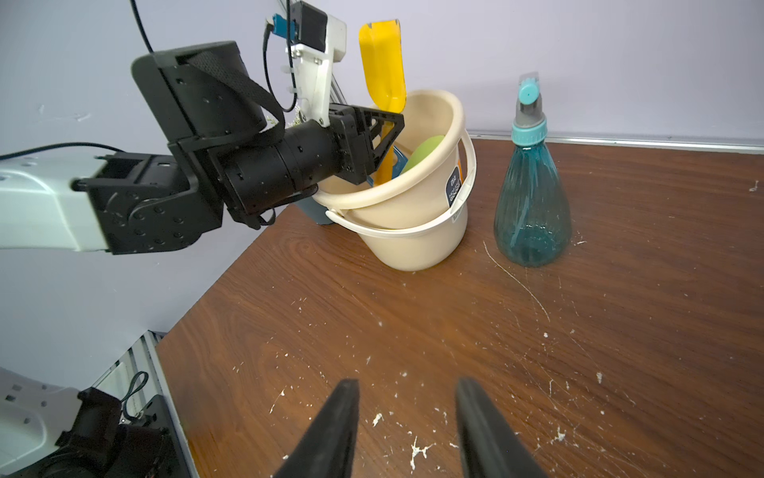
[request] What two moves in the plane perpendicular to the gripper's axis would put the TCP in line with the yellow scoop near (378,35)?
[reply] 2.1 cm to the left, then 14.2 cm up
